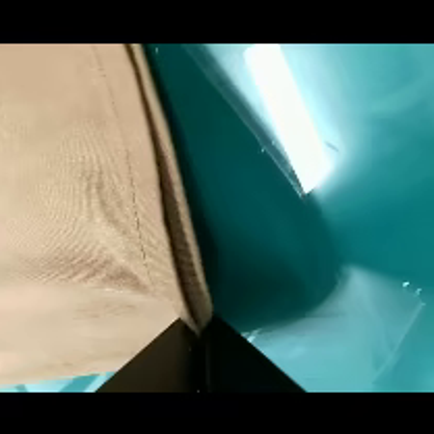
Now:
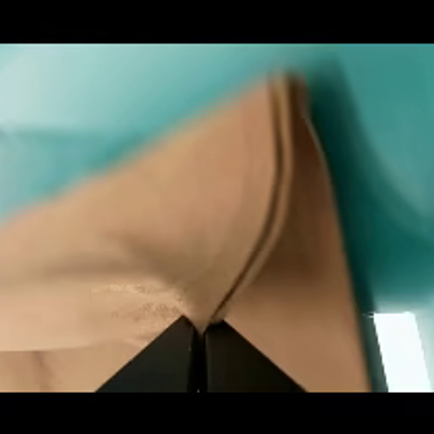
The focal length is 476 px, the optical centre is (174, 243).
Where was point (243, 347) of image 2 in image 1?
on the gripper
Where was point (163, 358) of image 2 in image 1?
on the gripper
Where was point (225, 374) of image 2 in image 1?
on the gripper
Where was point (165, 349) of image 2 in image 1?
on the gripper
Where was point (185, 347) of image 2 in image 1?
on the gripper
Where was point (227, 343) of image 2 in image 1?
on the gripper
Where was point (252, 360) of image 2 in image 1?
on the gripper
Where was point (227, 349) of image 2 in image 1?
on the gripper
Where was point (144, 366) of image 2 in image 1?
on the gripper
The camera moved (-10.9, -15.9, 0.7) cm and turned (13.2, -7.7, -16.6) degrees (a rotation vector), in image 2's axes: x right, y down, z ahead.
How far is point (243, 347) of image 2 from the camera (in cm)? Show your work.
Same point in image 1: it moves with the camera, so can't triangulate
Depth ≈ 15.4 cm
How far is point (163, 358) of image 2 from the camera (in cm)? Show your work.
Same point in image 1: it moves with the camera, so can't triangulate
Depth ≈ 14.7 cm
